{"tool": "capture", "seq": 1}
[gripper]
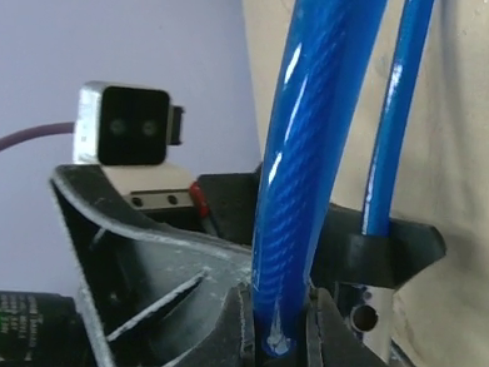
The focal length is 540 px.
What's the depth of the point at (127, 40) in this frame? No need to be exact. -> 620mm
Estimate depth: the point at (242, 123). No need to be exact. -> 675mm
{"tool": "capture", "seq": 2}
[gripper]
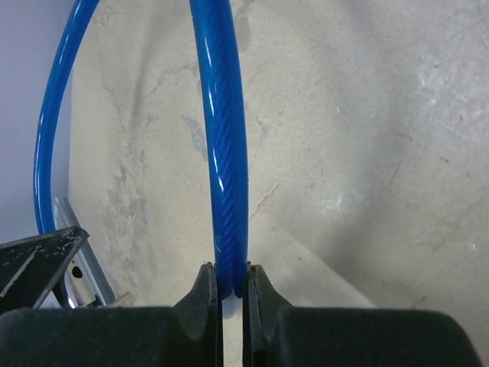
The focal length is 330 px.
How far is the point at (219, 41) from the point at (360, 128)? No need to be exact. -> 72mm
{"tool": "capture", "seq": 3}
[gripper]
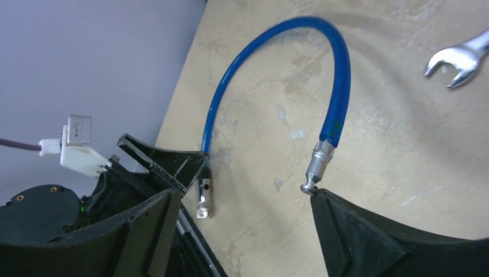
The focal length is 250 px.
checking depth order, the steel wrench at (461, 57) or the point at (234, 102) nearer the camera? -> the steel wrench at (461, 57)
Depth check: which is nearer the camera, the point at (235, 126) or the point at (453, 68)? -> the point at (453, 68)
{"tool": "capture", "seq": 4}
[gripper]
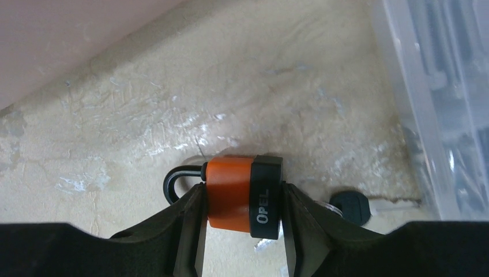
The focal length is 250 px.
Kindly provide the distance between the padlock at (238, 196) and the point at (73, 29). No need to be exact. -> 140mm
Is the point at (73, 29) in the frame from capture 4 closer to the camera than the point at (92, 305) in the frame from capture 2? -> yes
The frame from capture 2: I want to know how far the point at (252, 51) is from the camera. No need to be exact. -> 174mm
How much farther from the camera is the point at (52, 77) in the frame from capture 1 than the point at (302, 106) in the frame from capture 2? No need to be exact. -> 462mm
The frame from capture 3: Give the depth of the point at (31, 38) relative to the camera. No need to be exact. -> 394mm
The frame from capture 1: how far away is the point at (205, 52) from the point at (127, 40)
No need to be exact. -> 89mm
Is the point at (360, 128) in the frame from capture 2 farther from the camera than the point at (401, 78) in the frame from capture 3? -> no
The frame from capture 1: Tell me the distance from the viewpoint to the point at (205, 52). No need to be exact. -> 640mm
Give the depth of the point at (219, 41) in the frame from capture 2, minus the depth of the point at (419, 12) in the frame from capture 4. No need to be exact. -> -24mm
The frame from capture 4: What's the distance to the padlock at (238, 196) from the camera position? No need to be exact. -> 134mm
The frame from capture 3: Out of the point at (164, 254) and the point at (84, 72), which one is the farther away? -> the point at (84, 72)
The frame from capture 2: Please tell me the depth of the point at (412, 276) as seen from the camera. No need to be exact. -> 127mm
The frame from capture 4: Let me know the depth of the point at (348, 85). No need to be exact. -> 138mm
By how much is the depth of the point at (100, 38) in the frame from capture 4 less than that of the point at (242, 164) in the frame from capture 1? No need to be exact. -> 543mm
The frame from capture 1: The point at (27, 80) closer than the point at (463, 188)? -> no
